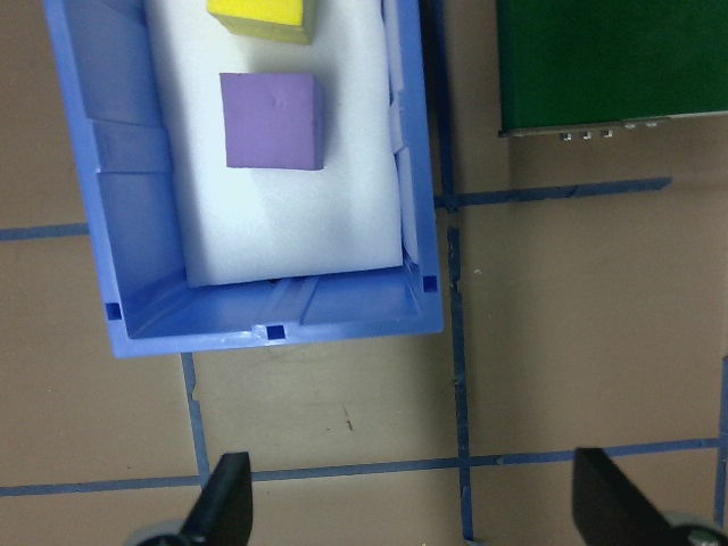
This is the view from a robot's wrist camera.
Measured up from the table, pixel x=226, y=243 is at 33mm.
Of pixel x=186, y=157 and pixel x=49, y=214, pixel x=186, y=157 is higher.
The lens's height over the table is 441mm.
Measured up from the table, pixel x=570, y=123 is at 70mm.
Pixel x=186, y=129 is 32mm above the table.
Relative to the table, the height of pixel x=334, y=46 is 30mm.
